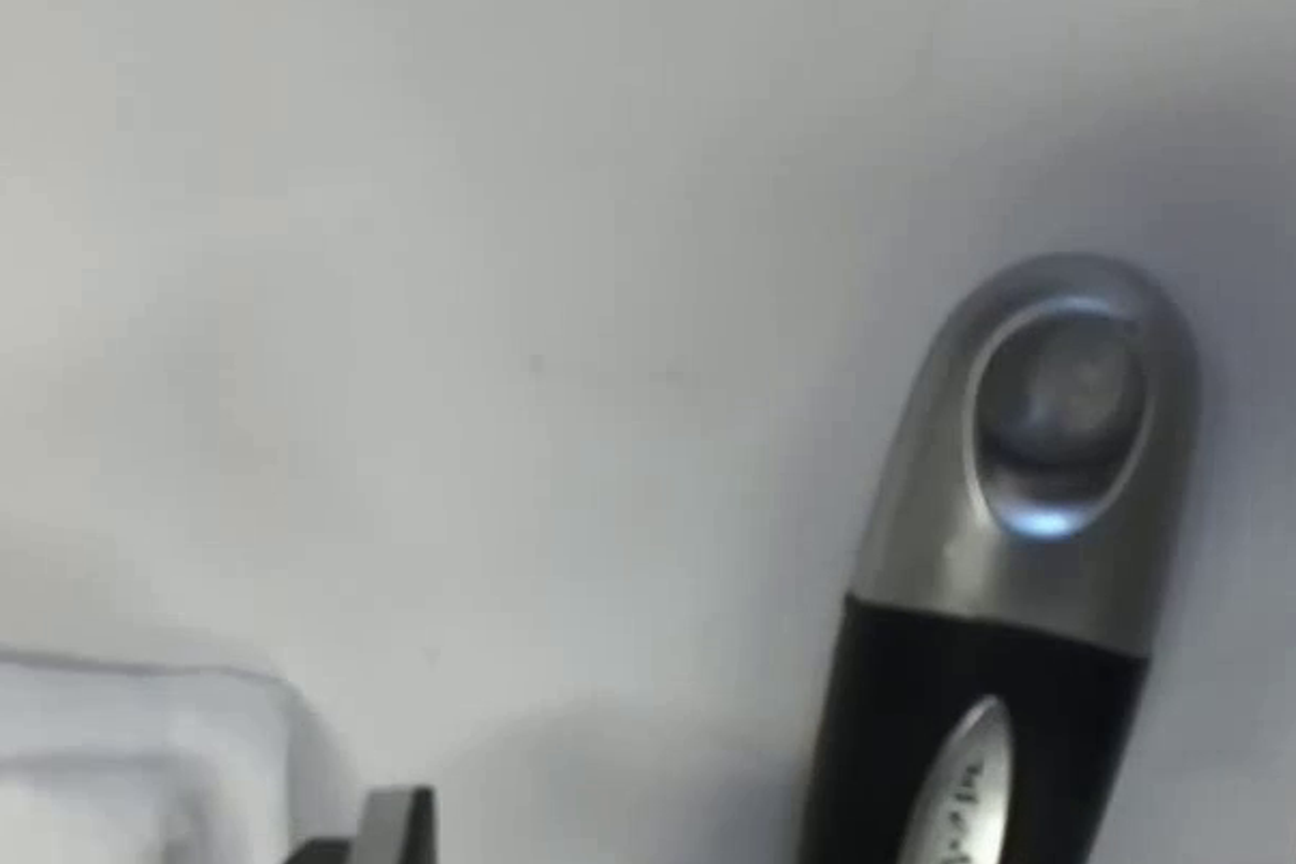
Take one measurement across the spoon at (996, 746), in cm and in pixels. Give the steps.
Physical span ≈ 3.0 cm
Edge pixels: (824, 708), (1116, 773)
Span in pixels = √((1116 − 824)² + (773 − 708)²) = 299 px
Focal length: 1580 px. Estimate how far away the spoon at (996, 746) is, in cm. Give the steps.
Distance from the camera = focal length × physical span ÷ span in pixels = 1580 × 3.0 ÷ 299 = 15.9 cm
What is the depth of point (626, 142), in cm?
15.4
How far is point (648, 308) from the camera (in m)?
0.162
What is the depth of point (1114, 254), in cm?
14.9
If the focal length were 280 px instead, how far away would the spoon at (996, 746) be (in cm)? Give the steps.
Distance from the camera = focal length × physical span ÷ span in pixels = 280 × 3.0 ÷ 299 = 2.8 cm
